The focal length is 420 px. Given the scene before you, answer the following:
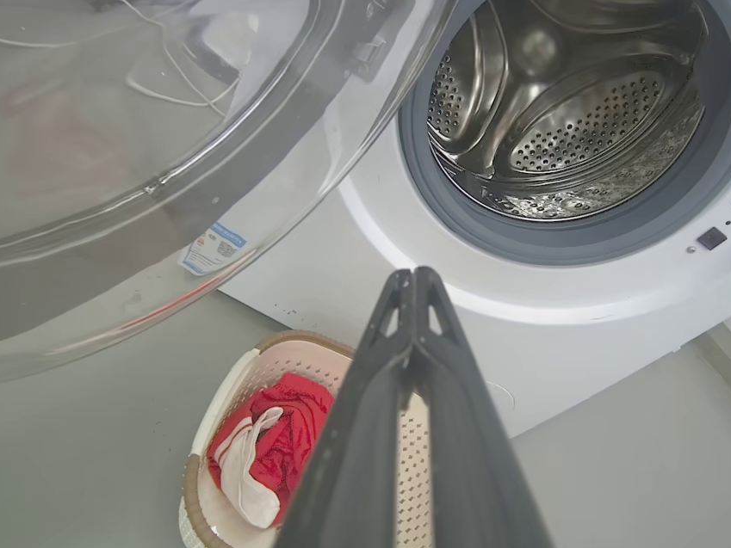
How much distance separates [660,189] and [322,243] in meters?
0.40

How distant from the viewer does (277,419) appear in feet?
1.57

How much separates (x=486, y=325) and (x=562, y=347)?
0.11m

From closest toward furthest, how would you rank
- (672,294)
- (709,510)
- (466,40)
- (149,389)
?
(672,294), (149,389), (466,40), (709,510)

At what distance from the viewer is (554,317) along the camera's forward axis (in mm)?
522

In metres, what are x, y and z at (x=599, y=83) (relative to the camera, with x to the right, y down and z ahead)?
(0.406, -0.333, 0.674)

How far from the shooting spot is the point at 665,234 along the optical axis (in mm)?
427

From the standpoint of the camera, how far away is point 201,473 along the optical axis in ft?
1.58

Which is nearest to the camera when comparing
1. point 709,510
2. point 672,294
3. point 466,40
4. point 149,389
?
point 672,294

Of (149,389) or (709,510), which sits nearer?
(149,389)

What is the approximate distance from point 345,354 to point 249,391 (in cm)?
11.7

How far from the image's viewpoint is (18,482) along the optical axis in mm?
454

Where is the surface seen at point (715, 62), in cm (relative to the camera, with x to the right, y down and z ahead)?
(31.6, -19.3, 33.0)

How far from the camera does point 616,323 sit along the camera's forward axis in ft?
1.62

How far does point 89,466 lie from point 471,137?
2.504 feet

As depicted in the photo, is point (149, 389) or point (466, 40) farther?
point (466, 40)

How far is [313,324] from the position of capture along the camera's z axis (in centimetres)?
64.1

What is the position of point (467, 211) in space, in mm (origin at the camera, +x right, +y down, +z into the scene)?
(121, -74, 489)

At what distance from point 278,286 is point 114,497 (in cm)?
29.2

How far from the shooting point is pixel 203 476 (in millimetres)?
483

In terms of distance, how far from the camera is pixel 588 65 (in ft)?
2.19

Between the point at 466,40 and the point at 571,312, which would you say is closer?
the point at 571,312

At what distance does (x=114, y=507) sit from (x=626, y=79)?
0.93 meters
